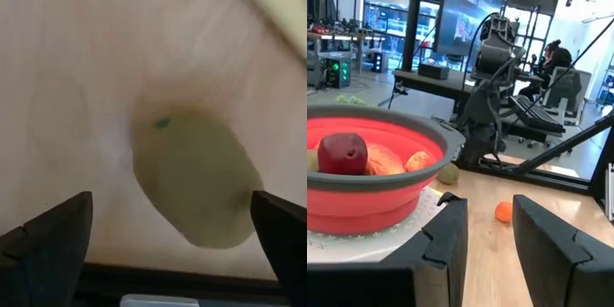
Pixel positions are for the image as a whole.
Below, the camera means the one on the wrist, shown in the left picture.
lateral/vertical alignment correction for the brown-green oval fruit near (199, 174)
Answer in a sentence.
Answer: In the plane at right angles to the fingers, the tool must move to align with the brown-green oval fruit near (199, 174) by 1.2 centimeters right and 0.9 centimeters up.
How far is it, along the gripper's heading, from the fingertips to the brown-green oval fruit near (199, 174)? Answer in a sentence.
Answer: The along-axis distance from the fingertips to the brown-green oval fruit near (199, 174) works out to 0.8 centimeters.
